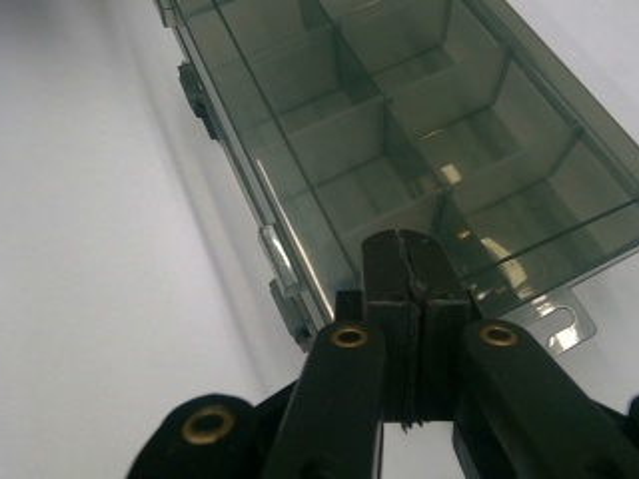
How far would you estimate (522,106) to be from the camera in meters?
0.19

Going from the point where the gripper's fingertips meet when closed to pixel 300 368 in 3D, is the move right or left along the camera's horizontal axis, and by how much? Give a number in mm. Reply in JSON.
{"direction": "left", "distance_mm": 26}

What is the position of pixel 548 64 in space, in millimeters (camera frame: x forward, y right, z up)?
(169, 94, 72)

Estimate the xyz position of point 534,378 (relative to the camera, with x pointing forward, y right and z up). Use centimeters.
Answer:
(5.9, 3.1, -2.0)

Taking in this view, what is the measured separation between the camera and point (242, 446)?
55 millimetres

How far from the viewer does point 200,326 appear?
7.60 inches

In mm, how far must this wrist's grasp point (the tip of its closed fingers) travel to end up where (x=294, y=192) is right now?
66

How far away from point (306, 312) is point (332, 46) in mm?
130

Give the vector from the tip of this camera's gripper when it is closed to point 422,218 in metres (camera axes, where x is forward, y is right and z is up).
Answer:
(0.046, 0.019, 0.014)

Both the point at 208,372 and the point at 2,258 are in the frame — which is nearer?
the point at 208,372

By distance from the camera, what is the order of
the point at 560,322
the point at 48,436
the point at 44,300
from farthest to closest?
the point at 44,300
the point at 48,436
the point at 560,322

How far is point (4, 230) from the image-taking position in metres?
0.23

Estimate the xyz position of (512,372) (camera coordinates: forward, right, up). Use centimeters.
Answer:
(6.1, 2.8, -1.9)

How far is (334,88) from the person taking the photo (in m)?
0.23

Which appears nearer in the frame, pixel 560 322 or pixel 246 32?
pixel 560 322

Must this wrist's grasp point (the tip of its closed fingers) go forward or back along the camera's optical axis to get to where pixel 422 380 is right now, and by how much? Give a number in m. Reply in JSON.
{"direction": "back", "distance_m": 0.032}

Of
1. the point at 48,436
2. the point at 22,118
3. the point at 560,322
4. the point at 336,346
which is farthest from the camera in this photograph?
the point at 22,118

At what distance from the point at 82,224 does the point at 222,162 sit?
0.07 m

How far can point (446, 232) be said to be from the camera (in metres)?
0.15

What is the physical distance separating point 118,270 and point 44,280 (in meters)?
0.04

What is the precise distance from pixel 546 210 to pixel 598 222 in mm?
45

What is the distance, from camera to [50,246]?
0.22m

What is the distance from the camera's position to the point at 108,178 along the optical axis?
22.9 cm

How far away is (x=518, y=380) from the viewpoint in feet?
0.19

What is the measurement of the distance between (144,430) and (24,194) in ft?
0.45

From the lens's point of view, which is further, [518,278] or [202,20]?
[202,20]

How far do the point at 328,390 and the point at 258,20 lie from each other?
203 millimetres
